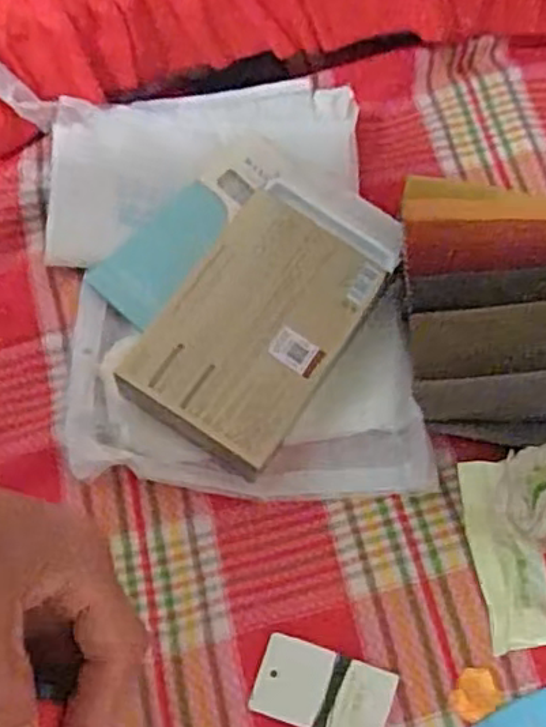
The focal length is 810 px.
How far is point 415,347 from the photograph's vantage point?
52.2 centimetres

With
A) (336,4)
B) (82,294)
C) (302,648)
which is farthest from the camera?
(336,4)

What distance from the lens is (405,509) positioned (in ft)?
1.560

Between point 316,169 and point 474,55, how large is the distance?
0.656 feet

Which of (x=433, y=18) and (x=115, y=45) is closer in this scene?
(x=115, y=45)

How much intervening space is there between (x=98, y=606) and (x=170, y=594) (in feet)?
0.548

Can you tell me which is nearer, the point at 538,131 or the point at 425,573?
the point at 425,573

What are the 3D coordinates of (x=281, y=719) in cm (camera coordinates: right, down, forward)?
(0.4, 18.7, 41.5)

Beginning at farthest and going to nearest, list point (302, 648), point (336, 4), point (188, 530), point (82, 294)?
point (336, 4), point (82, 294), point (188, 530), point (302, 648)

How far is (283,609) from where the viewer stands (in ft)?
1.462

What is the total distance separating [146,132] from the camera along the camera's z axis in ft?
1.936

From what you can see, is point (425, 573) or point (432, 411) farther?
point (432, 411)

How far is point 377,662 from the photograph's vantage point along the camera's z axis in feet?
1.386

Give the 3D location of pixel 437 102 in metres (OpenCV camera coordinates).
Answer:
(0.131, -0.206, 0.654)

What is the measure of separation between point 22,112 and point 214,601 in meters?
0.354

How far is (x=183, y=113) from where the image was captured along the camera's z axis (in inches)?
23.48

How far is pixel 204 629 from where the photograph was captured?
444mm

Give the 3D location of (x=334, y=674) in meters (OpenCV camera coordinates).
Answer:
(0.032, 0.166, 0.420)

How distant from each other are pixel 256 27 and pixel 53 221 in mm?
200

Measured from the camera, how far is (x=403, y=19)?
2.070ft

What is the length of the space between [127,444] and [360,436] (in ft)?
0.469

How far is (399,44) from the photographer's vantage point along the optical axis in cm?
64.2

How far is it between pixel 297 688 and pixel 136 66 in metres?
0.429
